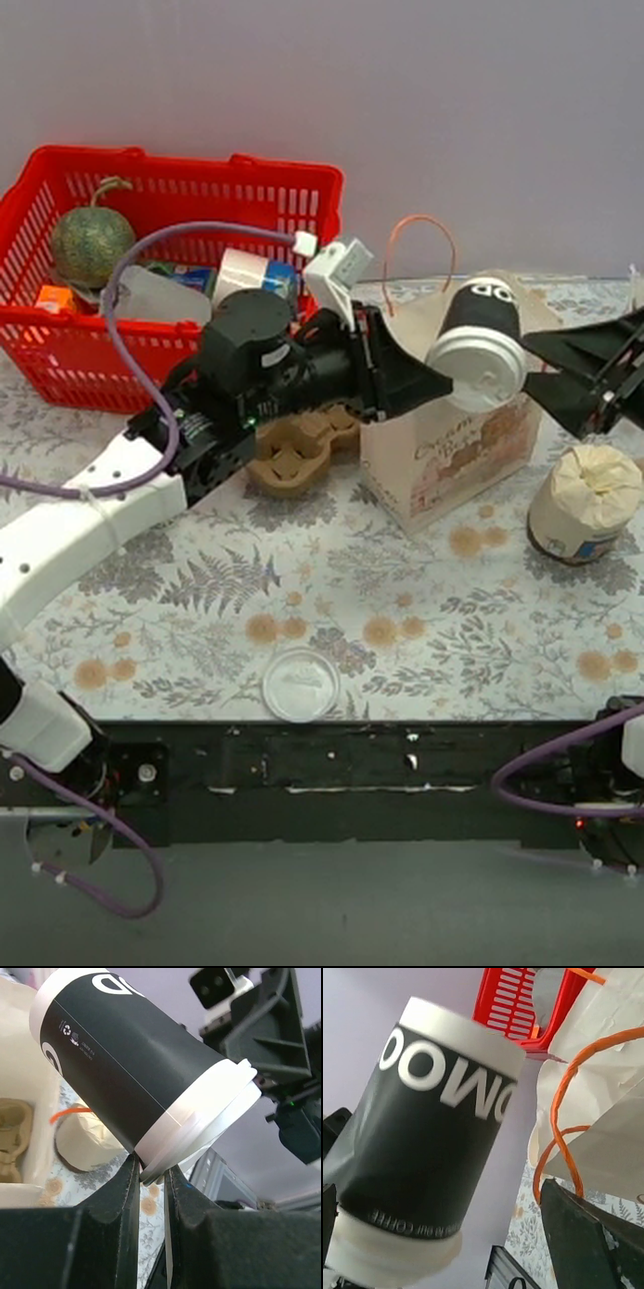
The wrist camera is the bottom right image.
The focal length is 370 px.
Input: Give your best guess for how wide the cup at pixel (423, 1147) is. Use centimeters. Roughly is fine.
Output: 7 centimeters
Input: how long is the thing, the cup at pixel (423, 1147)
Use centimeters. Roughly is fine.
Output: 12 centimeters
Input: depth of the cup at pixel (423, 1147)
Use centimeters. Roughly is fine.
Output: 15 centimeters
